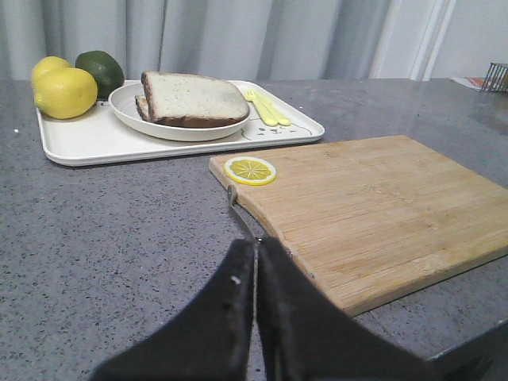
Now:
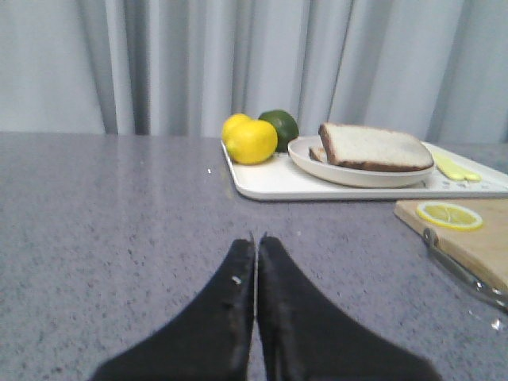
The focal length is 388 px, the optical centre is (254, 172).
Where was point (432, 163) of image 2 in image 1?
[247, 113]
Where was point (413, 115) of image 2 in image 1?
[245, 52]
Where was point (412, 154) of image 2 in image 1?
[230, 105]
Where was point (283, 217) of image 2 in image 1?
[97, 185]
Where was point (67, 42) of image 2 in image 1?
out of view
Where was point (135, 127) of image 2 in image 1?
out of view
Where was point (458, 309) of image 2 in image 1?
hidden
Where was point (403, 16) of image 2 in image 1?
out of view
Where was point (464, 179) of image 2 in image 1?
[278, 124]
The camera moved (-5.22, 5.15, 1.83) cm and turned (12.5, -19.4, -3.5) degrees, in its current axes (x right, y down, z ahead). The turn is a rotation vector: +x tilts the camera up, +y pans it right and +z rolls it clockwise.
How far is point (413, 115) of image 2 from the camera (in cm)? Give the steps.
Same point in image 1: (245, 52)
Lens distortion: small
With the camera's turn undone = (245, 52) rotated by (-12.5, 19.4, 3.5) degrees = (384, 141)
Parallax in x = 384 - 413 = -29 px
Pixels from centre = 384 - 254 = 130 px
Depth = (focal length · move right - pixels from centre · move ahead) / parallax = (388 · (-5.22) - 130 · 1.83) / (-29) = (-2025.36 - 237.9) / (-29) = -2263.26 / (-29) = 78.0 cm
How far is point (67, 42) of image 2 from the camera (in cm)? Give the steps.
Same point in image 1: out of view, so can't triangulate
Depth ≈ 63.4 cm
